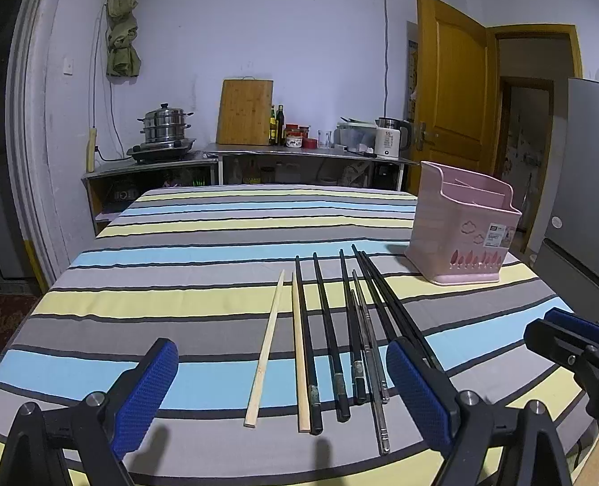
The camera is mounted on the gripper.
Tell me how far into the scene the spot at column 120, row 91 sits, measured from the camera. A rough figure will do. Roughly 1.3 m
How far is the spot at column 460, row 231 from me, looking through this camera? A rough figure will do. Roughly 0.3 m
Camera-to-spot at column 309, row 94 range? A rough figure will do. Roughly 1.6 m
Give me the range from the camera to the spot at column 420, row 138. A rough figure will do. Roughly 1.5 m
